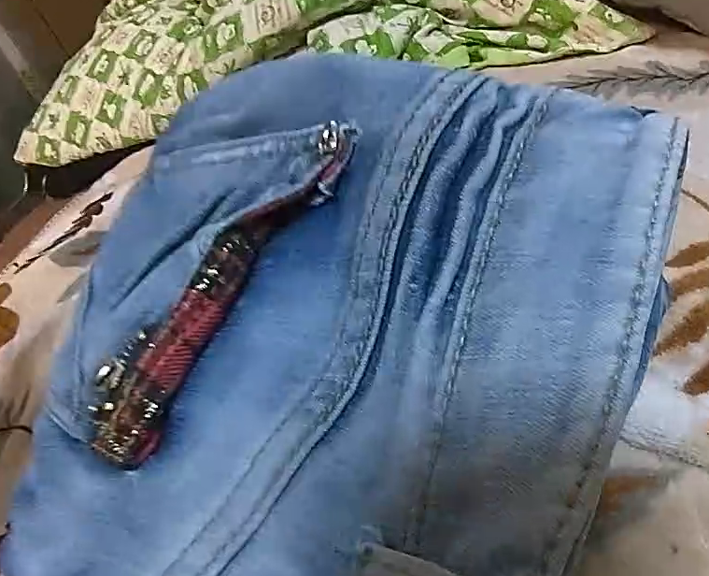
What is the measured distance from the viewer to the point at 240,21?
47.3 centimetres

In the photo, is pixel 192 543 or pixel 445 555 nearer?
pixel 445 555

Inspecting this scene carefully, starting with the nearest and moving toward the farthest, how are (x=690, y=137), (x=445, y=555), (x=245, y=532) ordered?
(x=445, y=555), (x=245, y=532), (x=690, y=137)

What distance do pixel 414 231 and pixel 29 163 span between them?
27.26 inches

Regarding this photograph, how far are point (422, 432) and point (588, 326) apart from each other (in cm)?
3.9

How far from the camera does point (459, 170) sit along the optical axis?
0.14 metres

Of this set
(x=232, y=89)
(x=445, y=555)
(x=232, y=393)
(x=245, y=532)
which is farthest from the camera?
(x=232, y=89)

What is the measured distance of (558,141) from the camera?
139 mm

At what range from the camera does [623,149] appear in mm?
130

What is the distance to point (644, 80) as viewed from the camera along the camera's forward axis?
1.084 ft

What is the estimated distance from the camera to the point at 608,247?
0.11 meters

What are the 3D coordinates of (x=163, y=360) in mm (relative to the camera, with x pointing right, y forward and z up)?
(-53, 152, -17)

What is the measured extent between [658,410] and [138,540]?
15.8cm

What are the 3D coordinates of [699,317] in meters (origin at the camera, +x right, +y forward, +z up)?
(0.123, 0.182, -0.004)

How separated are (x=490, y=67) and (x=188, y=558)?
41.0 cm

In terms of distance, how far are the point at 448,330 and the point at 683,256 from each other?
14.5 centimetres

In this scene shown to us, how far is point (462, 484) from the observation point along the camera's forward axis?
10.1 cm

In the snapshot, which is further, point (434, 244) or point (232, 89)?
point (232, 89)

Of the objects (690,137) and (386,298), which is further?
(690,137)

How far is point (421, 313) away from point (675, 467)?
0.09 metres

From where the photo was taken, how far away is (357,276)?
5.52 inches

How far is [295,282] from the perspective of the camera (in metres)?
0.15

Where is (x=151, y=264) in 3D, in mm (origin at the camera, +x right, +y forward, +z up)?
(-64, 177, 11)
